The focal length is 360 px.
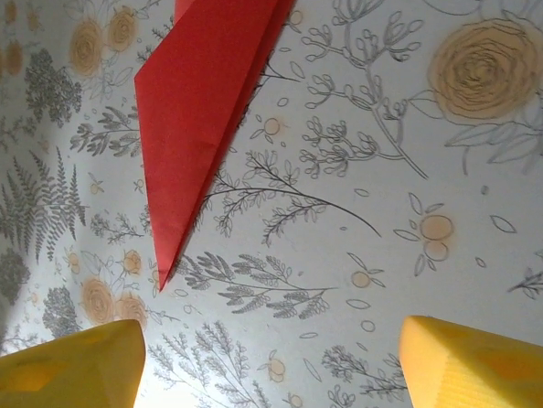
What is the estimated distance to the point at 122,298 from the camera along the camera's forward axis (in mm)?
264

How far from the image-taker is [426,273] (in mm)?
157

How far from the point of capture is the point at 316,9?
0.562 ft

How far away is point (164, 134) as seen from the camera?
0.723 feet

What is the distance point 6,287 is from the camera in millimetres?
355

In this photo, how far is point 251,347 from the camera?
0.685ft

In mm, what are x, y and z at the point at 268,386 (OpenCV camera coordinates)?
(-2, 105, 205)

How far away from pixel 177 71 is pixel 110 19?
8.4cm

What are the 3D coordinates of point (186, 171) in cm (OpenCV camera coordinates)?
(-5.2, -2.0, 21.5)

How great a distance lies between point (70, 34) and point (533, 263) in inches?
12.82

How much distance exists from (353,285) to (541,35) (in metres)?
0.13

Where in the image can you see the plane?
[200,108]

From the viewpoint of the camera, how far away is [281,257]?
0.634 feet

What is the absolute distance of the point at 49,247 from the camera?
30.9 cm

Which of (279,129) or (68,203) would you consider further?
(68,203)

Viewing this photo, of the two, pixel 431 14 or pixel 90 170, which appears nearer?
pixel 431 14

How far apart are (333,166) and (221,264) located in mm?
91
